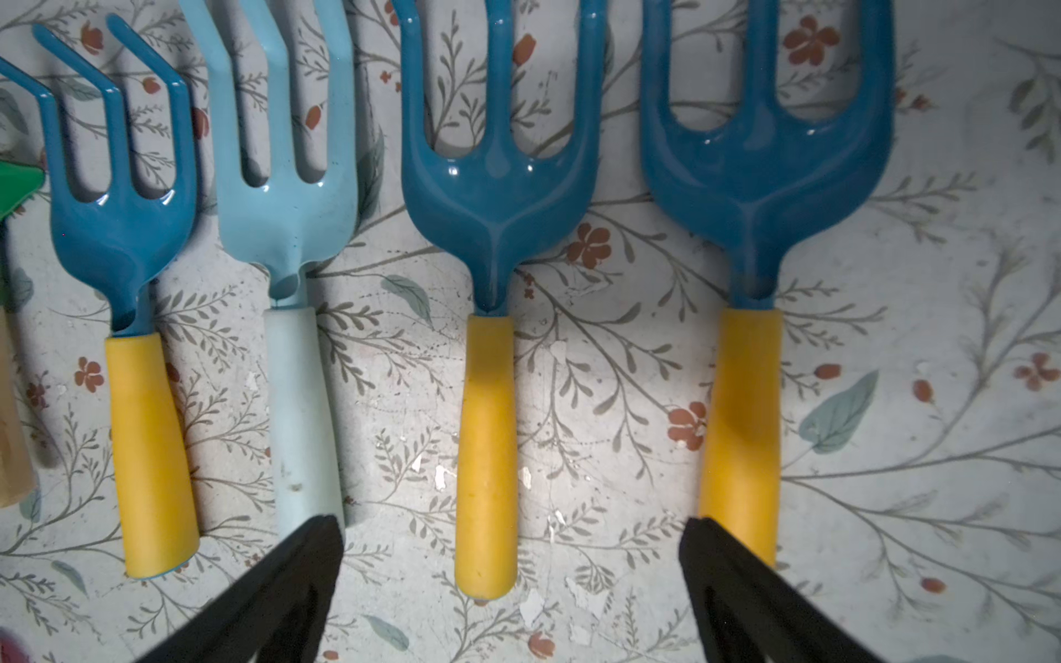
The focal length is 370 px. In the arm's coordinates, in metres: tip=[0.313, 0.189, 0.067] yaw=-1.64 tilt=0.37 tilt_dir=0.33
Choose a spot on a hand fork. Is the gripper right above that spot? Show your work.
Hand fork: at (757, 183)
Going straight down, the gripper lands at: (540, 436)
Error right in the picture ≈ 0.071 m
Error up in the picture ≈ 0.090 m
Picture right, in the arm's axes = (cos(yaw), sin(yaw)) = (cos(-1.64), sin(-1.64)) = (-0.069, -0.998)
Picture up, in the arm's axes = (-sin(yaw), cos(yaw)) = (0.998, -0.069)
Move = error right · picture right + error up · picture up = 0.071 · (-0.069, -0.998) + 0.090 · (0.998, -0.069) = (0.085, -0.077) m
Target = tip + move = (0.313, 0.189) + (0.085, -0.077) = (0.398, 0.112) m
Length of the move = √(0.085² + (-0.077)²) = 0.115 m
Lined up (within 0.02 m)? 0.115 ≥ 0.02, so no
